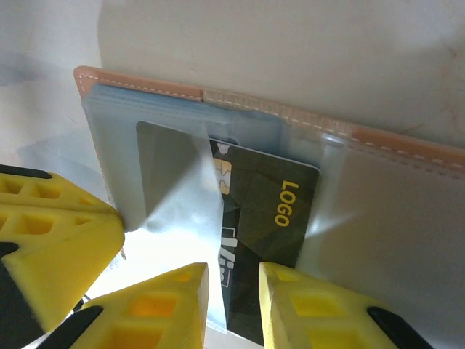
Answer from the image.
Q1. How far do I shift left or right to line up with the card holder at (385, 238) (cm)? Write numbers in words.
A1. Four centimetres right

